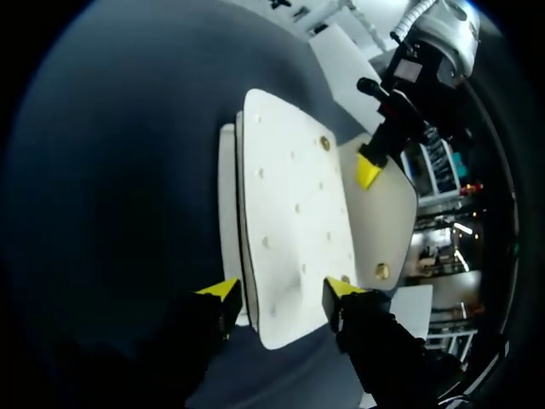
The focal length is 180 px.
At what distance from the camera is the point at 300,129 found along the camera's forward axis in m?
0.16

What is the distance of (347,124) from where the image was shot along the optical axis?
42.3 centimetres

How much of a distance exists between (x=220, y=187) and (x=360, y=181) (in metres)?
0.15

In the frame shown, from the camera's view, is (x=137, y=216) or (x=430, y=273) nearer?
(x=137, y=216)

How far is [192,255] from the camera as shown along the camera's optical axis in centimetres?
13.0

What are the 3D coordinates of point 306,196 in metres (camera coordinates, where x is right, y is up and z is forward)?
(0.020, 0.013, 0.146)

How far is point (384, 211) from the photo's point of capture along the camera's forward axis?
17.3cm

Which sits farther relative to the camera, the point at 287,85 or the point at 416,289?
the point at 416,289

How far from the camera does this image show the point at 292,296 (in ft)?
0.39

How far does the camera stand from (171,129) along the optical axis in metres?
0.13

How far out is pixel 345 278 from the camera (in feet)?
0.55

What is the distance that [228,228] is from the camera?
137 millimetres

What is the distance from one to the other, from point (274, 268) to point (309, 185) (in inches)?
2.98

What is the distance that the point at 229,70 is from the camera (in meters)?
0.18

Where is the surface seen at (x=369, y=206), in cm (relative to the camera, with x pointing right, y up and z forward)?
(10.0, 0.7, 19.1)

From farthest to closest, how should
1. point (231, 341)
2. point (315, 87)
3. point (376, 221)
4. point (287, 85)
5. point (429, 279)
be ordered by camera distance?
point (429, 279)
point (315, 87)
point (287, 85)
point (376, 221)
point (231, 341)

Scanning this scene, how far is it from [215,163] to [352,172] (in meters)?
0.16

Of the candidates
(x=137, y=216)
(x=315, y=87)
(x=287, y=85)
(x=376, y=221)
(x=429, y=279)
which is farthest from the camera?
(x=429, y=279)

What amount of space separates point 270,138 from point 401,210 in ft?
0.47

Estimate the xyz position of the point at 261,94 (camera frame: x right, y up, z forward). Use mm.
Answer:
(-17, 102, 132)

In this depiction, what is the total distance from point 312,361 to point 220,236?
219 millimetres

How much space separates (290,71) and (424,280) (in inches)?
170.02

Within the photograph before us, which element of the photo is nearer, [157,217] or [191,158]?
[157,217]
